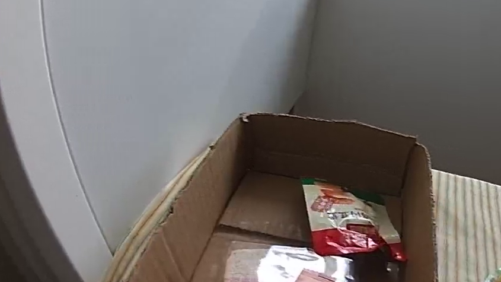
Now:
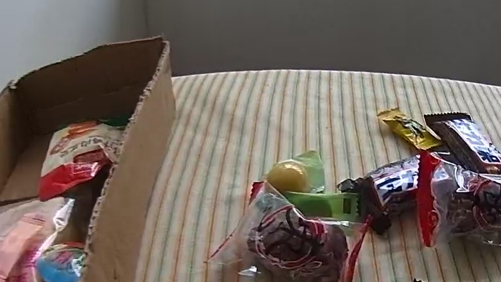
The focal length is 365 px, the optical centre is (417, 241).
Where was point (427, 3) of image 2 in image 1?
out of view
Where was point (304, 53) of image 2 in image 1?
[448, 140]
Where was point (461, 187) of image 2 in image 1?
out of view
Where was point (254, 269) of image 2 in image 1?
out of view
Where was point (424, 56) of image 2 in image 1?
out of view
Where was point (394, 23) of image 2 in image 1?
out of view
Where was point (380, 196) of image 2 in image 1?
out of view
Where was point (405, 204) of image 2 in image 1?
out of view
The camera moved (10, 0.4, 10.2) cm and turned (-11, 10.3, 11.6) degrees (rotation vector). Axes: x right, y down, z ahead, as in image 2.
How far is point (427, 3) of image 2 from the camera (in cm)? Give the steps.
Same point in image 1: out of view, so can't triangulate
Depth ≈ 62.9 cm
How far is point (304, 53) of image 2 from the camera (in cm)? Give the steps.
Same point in image 1: (448, 140)
Lens distortion: too large to triangulate
Depth ≈ 65.3 cm
